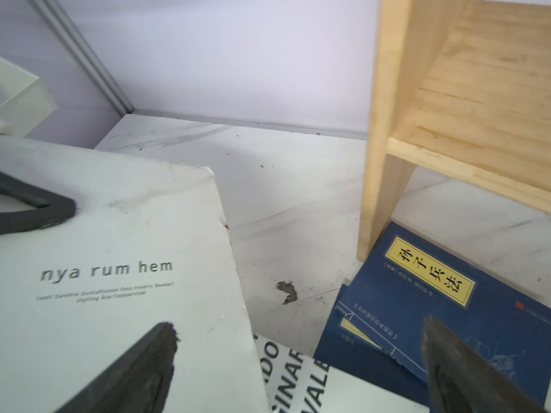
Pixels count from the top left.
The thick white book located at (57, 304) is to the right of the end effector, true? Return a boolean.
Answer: False
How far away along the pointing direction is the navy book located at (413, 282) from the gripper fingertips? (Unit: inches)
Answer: 6.1 in
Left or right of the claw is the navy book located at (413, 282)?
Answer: Right
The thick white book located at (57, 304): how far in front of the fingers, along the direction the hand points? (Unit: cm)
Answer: 4.8 cm
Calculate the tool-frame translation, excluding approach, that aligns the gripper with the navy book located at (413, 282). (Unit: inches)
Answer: Right by 5.6 in / down by 5.4 in
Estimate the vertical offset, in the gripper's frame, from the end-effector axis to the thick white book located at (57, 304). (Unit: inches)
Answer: Down by 1.6 in
